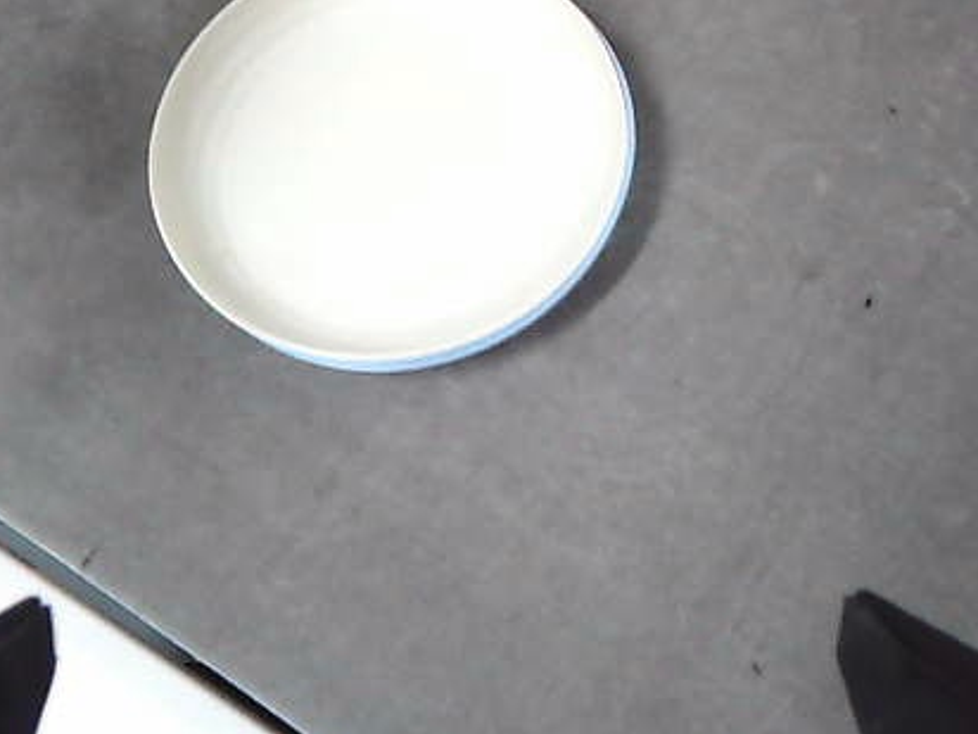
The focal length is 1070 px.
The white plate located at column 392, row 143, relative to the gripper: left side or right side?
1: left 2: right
1: left
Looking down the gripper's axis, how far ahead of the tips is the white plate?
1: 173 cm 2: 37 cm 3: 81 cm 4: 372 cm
2: 37 cm
